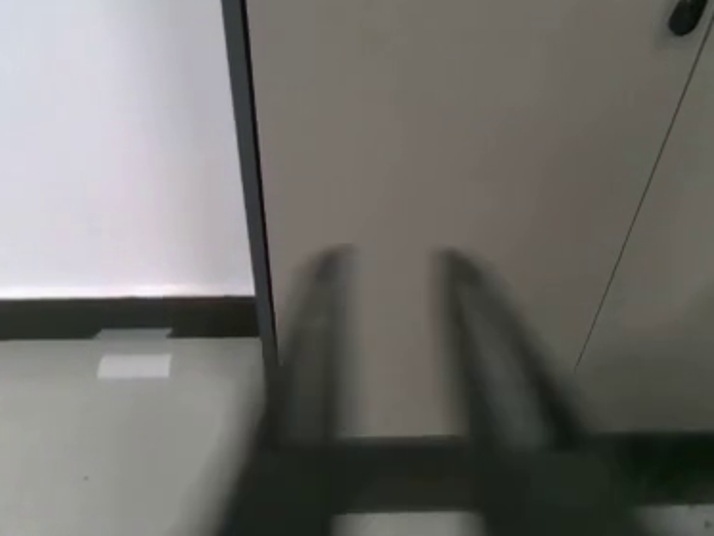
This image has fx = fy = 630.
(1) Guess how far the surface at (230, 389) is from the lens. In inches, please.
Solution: 21.8 in
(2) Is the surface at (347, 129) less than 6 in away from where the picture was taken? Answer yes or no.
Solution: no
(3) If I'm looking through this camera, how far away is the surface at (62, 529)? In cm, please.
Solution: 46.0 cm
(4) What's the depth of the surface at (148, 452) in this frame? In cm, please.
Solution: 50.9 cm
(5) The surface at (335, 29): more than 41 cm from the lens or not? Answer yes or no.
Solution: no
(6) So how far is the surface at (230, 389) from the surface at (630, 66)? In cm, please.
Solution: 40.5 cm
